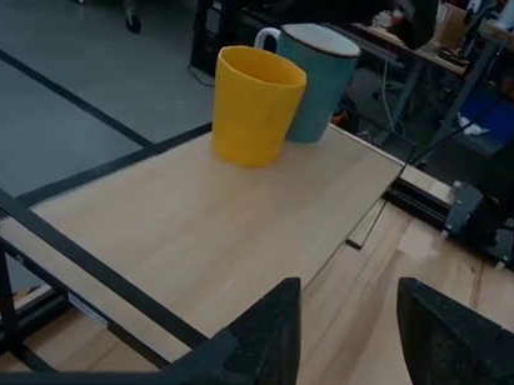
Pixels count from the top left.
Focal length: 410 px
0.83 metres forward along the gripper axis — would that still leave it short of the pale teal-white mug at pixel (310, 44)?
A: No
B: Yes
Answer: A
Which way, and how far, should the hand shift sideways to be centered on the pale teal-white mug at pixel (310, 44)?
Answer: Left: 0.02 metres
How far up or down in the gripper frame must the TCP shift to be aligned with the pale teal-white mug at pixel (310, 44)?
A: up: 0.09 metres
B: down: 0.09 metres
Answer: A
